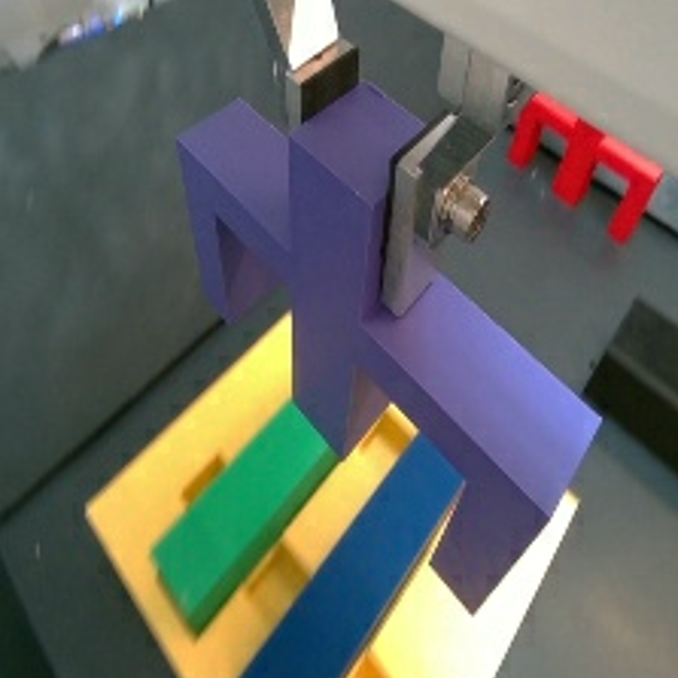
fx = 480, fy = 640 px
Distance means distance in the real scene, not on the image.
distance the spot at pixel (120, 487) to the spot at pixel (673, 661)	38.5 cm
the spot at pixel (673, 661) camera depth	32.9 cm
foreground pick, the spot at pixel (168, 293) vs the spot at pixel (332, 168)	The spot at pixel (332, 168)
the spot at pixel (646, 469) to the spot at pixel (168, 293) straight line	42.0 cm
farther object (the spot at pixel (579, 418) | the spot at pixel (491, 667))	The spot at pixel (491, 667)
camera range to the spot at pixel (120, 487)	30.8 cm
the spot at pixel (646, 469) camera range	39.9 cm
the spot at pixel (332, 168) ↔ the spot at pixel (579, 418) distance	8.4 cm
